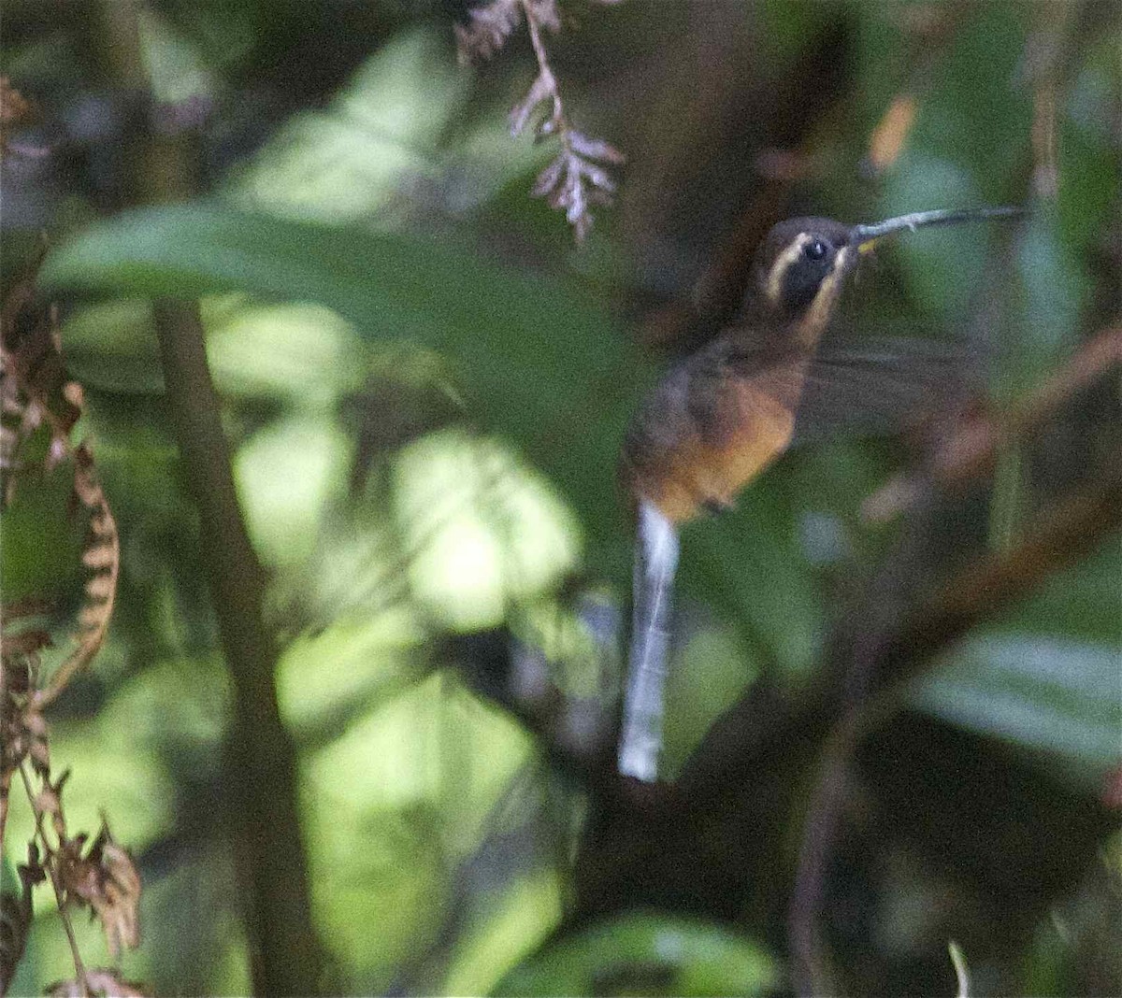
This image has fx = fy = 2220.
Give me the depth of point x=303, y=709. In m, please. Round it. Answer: 0.61
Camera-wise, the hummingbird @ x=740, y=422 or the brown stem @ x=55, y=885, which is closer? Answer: brown stem
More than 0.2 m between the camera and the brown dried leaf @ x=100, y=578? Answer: yes
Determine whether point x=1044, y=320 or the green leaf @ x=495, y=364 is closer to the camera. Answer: green leaf @ x=495, y=364
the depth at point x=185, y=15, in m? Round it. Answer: 0.58
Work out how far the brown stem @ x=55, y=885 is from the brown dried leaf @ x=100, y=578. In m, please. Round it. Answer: 0.05
